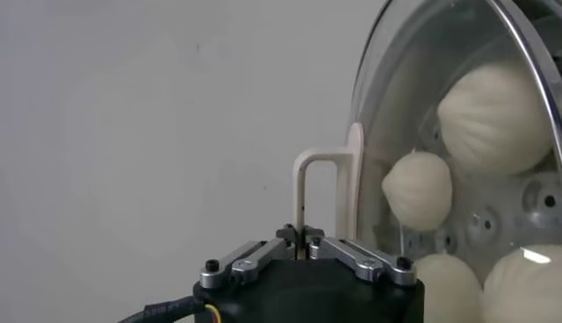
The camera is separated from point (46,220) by 20.6 in.
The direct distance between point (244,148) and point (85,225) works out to 13.0 in.
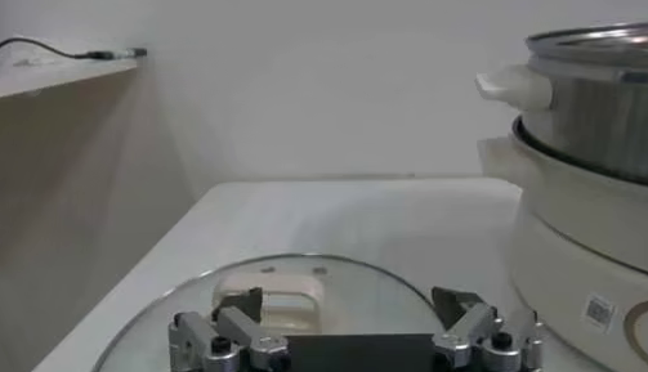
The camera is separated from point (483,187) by 24.4 in.
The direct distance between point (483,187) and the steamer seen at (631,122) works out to 15.5 in.
